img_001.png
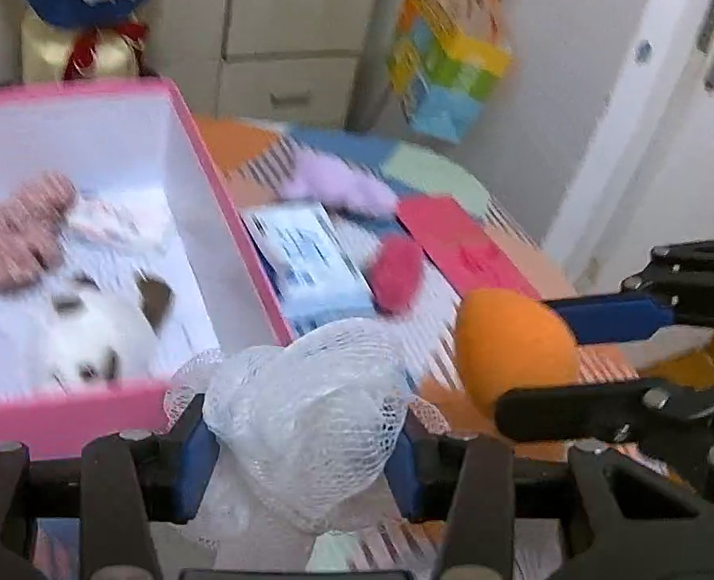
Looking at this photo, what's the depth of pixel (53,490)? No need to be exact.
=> 9 cm
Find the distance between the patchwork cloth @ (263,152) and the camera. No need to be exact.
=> 62 cm
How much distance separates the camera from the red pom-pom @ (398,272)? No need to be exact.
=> 45 cm
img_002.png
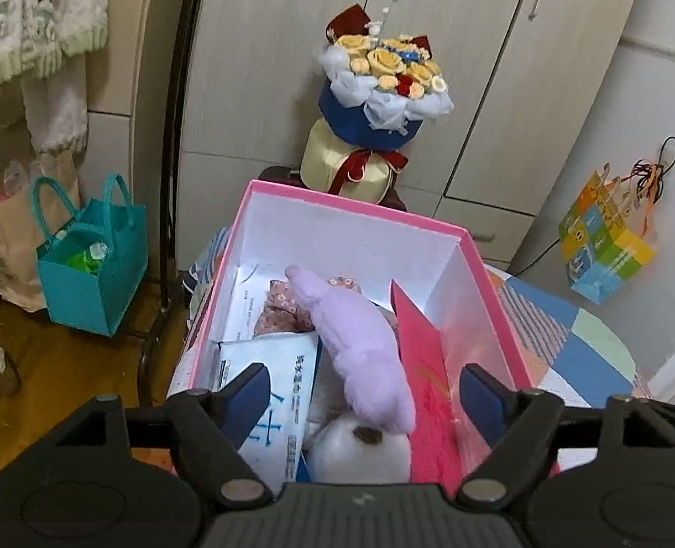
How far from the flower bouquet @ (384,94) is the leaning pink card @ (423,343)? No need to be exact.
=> 46 cm
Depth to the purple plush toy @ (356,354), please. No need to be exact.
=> 23 cm
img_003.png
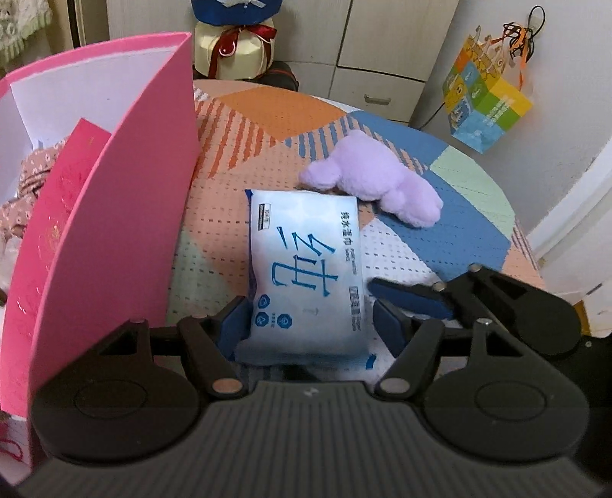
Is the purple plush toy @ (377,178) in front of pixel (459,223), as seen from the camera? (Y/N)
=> Y
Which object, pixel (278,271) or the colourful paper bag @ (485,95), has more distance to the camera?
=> The colourful paper bag @ (485,95)
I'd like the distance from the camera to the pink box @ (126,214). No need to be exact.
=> 10 cm
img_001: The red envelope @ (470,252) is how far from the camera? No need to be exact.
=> 56 cm
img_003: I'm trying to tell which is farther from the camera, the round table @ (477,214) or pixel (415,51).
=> Pixel (415,51)
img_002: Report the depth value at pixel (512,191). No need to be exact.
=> 111 cm
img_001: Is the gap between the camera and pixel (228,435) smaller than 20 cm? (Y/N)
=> Y
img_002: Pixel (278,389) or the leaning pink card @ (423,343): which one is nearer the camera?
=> Pixel (278,389)
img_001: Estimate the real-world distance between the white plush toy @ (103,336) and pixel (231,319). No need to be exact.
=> 9 cm
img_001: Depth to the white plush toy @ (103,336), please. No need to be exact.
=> 30 cm
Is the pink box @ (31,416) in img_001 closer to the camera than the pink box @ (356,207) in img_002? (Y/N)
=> Y
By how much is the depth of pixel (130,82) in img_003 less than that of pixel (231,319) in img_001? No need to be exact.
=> 21 cm
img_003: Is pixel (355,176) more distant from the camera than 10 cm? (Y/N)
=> Y
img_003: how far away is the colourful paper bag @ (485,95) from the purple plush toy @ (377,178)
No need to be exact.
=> 48 cm
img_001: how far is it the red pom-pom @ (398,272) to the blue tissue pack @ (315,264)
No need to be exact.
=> 6 cm
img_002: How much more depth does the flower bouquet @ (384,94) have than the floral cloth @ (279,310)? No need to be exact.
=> 29 cm
